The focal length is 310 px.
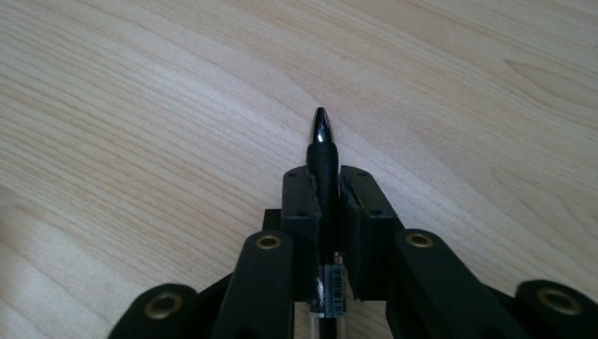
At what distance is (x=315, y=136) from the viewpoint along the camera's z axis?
10.7 centimetres

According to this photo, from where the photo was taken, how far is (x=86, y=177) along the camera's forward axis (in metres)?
0.115

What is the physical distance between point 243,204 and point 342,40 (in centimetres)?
8.8

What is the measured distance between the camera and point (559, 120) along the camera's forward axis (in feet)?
0.436

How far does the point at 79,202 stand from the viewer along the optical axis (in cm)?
11.2

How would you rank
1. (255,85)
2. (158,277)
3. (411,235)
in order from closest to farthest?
(411,235)
(158,277)
(255,85)

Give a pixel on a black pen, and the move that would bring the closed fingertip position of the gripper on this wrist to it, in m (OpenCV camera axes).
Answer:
(322, 133), offset (-0.001, -0.018, -0.011)

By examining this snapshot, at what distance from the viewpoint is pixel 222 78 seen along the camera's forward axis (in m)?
0.132

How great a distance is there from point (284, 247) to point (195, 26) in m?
0.120

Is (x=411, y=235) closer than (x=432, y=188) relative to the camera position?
Yes

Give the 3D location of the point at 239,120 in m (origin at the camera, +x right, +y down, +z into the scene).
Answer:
(-0.024, -0.020, 0.126)

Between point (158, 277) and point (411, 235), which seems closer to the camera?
point (411, 235)

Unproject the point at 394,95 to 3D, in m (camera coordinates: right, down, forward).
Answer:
(0.042, -0.032, 0.133)

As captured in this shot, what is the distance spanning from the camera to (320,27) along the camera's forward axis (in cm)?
14.4

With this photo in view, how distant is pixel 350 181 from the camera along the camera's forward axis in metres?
0.089

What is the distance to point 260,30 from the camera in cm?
14.1

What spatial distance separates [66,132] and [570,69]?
8.75 inches

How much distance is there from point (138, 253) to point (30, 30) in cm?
11.5
